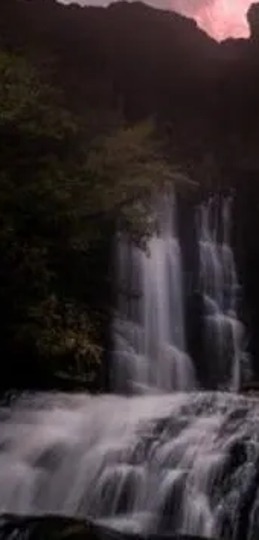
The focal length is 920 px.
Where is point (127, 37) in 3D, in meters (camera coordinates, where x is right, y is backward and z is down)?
(-0.12, -34.65, -8.94)

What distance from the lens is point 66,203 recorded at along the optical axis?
1660 centimetres

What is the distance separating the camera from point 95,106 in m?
29.7

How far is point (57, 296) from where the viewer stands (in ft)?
55.9

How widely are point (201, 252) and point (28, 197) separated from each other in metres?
8.67

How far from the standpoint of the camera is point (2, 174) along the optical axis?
1516cm

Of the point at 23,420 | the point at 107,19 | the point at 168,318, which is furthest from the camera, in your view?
the point at 107,19

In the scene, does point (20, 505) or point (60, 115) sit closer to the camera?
point (20, 505)

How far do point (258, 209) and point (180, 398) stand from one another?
11538 millimetres

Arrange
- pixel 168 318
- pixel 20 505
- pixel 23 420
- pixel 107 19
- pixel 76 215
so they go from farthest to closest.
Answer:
1. pixel 107 19
2. pixel 168 318
3. pixel 76 215
4. pixel 23 420
5. pixel 20 505

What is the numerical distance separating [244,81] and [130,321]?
601 inches

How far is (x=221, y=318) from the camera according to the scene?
22508 mm

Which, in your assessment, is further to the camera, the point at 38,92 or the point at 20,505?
the point at 38,92

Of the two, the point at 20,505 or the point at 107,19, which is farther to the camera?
the point at 107,19

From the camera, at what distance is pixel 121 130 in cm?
2171

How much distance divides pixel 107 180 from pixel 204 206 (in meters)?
6.26

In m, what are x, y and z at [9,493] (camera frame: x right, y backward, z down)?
(-1.46, -11.85, 2.72)

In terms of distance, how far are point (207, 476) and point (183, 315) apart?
11.1 m

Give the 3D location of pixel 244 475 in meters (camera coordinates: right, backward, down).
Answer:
(1.36, -11.03, 2.38)

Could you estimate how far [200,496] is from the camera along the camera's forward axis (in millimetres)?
11007

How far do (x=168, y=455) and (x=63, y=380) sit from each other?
202 inches

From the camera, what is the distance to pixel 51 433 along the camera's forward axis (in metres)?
13.1

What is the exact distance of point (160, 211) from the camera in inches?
932
